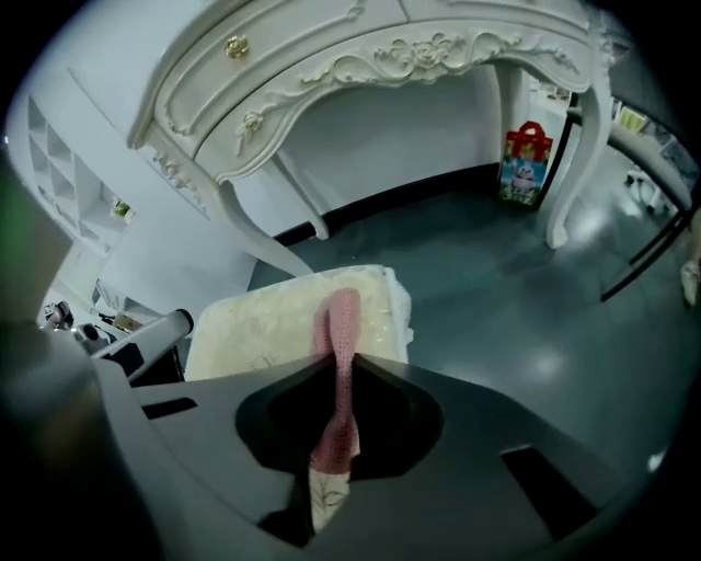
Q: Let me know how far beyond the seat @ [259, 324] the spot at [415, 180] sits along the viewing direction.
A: 49.6 cm
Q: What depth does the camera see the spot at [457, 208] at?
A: 61.9 cm
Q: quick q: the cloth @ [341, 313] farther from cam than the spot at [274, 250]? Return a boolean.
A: false
